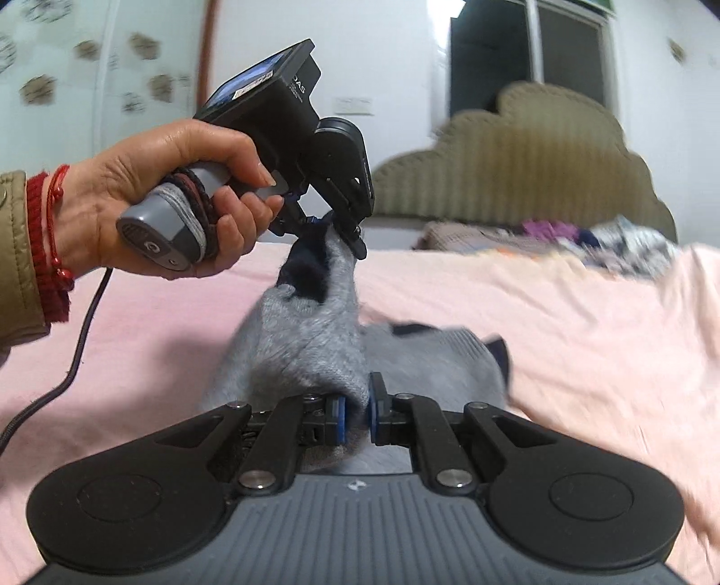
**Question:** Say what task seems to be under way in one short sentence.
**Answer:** Someone is using grippers to handle a grey garment on a bed.

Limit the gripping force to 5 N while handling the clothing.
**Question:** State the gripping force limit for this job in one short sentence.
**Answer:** The gripping force limit is 5 N.

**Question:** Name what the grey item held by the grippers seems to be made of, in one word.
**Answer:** Fabric

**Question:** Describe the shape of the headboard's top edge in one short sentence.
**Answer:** The headboard's top edge is curved and scalloped, rising towards the middle.

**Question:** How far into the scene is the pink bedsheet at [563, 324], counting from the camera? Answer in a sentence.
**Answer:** From where the picture was taken, the pink bedsheet at [563, 324] is about 15.3 inches away.

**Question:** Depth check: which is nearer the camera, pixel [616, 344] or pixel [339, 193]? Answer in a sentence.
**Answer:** Of pixel [339, 193] and pixel [616, 344], the one nearer the lens is pixel [339, 193].

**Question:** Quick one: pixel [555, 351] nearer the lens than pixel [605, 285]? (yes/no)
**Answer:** yes

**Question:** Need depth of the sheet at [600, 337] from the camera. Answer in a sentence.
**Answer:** The sheet at [600, 337] sits 13.8 inches from the camera.

